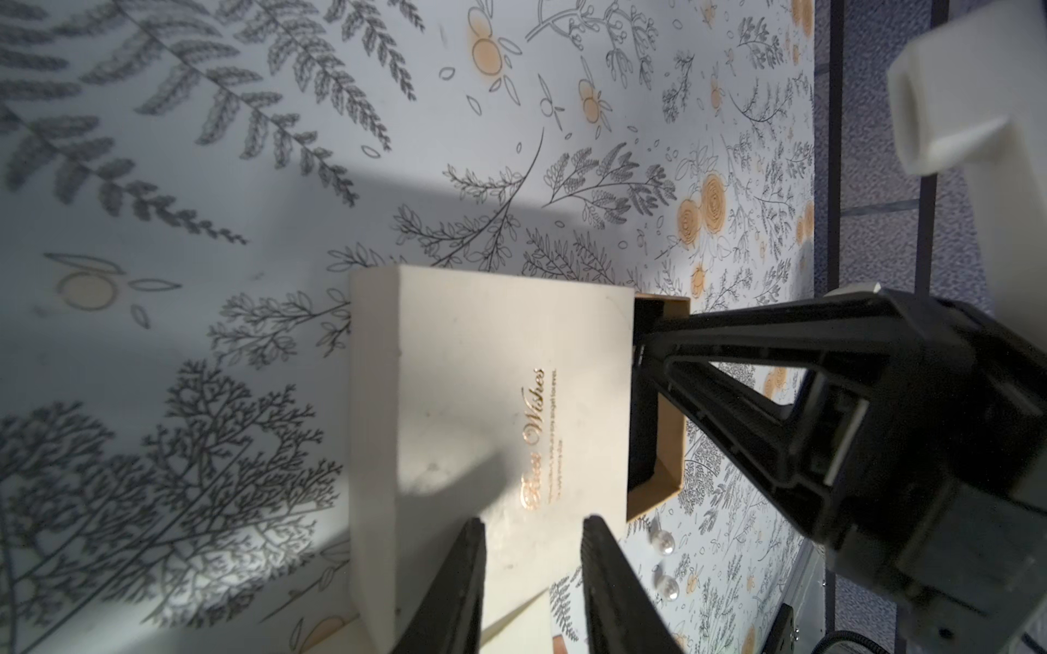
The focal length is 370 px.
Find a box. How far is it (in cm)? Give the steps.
Position in the image: (492, 362)
Edges: (488, 626), (492, 275)
Size in pixels = sqrt((492 - 488)^2 + (626 - 275)^2) = 351 px
True size: about 9.0 cm
Depth = focal length * true size / size in pixels = 370 * 9.0 / 351 = 9.5 cm
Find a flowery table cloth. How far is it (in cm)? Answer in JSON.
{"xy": [241, 148], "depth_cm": 8.9}
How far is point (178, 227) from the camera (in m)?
0.08
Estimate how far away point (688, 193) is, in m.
0.24
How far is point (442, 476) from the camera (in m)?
0.09
